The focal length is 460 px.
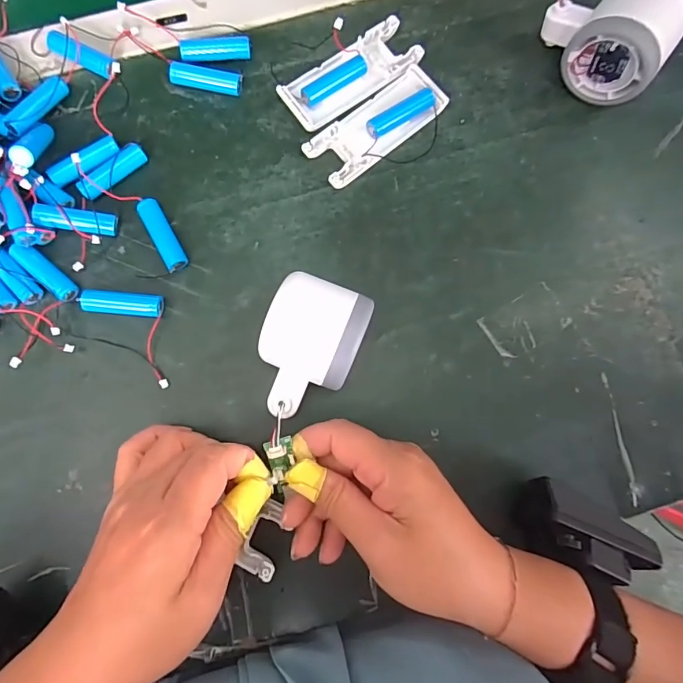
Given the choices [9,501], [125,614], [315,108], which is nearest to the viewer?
[125,614]

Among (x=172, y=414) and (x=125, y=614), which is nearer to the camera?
(x=125, y=614)

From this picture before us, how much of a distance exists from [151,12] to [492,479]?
409mm

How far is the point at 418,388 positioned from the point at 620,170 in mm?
218

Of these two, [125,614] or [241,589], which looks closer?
[125,614]

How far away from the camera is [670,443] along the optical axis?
1.039 feet

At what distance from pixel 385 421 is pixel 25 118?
0.316m

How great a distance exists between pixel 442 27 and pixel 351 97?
0.093 m

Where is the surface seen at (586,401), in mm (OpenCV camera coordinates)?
(159, 39, 314)

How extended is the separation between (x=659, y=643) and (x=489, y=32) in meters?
0.408

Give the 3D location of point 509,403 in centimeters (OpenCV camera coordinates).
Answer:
(11.0, 4.0, 31.2)

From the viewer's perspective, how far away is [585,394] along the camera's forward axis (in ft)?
1.031

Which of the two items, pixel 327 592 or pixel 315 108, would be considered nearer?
pixel 327 592

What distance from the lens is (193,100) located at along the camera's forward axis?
0.322 m

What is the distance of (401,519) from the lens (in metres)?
0.230

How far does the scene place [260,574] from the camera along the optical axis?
26.0 centimetres

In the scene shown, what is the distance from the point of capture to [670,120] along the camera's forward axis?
351mm

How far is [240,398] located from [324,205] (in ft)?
0.478

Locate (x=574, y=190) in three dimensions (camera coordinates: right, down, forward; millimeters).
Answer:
(166, -109, 337)

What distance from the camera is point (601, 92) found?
335 mm

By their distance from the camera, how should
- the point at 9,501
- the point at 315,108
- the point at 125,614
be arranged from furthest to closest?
the point at 315,108 > the point at 9,501 > the point at 125,614

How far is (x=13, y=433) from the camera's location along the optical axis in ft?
0.918

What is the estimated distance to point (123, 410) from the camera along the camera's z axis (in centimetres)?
28.8
